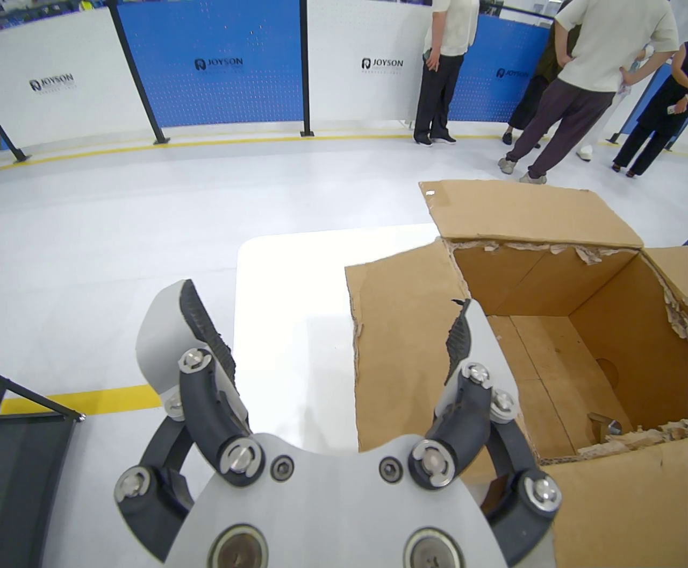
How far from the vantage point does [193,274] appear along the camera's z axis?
1.380 meters

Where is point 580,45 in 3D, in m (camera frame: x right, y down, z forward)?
(1.590, -1.558, 1.406)

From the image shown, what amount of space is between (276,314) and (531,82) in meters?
3.704

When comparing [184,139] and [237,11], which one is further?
[184,139]

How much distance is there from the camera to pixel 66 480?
0.768 meters

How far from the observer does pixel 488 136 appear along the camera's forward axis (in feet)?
9.705

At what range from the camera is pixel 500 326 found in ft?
1.358

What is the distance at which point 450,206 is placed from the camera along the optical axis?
1.078ft

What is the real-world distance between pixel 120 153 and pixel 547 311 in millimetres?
3299

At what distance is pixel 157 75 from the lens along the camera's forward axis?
6.960 feet

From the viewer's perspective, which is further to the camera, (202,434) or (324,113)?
(324,113)

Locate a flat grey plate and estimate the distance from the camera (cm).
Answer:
(328, 501), 5.1 cm

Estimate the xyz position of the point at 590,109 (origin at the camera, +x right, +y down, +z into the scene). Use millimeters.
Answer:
(1782, -1237, 1589)

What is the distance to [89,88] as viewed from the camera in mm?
2051

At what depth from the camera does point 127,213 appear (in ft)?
5.584

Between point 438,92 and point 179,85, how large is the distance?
2.323m

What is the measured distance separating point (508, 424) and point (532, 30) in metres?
3.832

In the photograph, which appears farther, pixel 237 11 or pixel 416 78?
pixel 416 78
